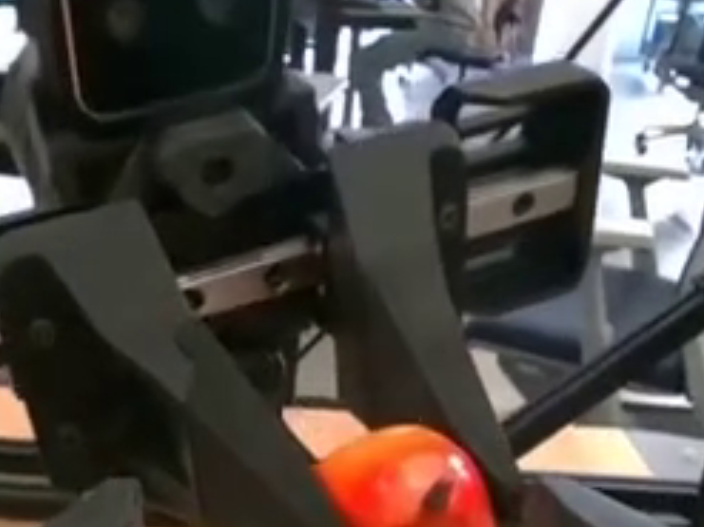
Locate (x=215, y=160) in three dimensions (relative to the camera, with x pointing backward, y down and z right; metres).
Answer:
(-0.197, -0.022, -0.030)

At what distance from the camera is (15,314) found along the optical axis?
157 millimetres

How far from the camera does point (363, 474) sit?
5.49 inches

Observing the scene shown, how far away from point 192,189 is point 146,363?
0.166ft

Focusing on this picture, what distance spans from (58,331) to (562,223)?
0.13 meters

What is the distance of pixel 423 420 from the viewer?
6.39 inches

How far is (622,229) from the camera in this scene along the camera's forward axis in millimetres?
1660

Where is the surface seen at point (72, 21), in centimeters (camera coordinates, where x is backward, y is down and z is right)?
(-17.4, -4.6, -5.3)

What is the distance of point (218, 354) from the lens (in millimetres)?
159

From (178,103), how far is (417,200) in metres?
0.05

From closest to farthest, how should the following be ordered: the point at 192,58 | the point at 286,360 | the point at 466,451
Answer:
the point at 466,451
the point at 192,58
the point at 286,360

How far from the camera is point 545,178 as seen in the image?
0.746 feet

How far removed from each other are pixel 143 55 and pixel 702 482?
0.60 meters

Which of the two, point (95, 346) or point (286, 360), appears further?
point (286, 360)

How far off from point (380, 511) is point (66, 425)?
2.63 inches

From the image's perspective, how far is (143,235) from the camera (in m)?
0.17

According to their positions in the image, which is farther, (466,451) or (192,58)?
(192,58)

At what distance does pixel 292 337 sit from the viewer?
20.8 centimetres

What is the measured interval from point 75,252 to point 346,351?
65 millimetres

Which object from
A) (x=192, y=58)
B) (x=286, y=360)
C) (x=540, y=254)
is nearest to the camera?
(x=192, y=58)

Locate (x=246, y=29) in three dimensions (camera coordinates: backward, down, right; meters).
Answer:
(-0.192, -0.047, -0.022)

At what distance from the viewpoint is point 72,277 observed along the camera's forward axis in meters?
0.16

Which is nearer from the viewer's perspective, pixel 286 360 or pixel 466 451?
pixel 466 451
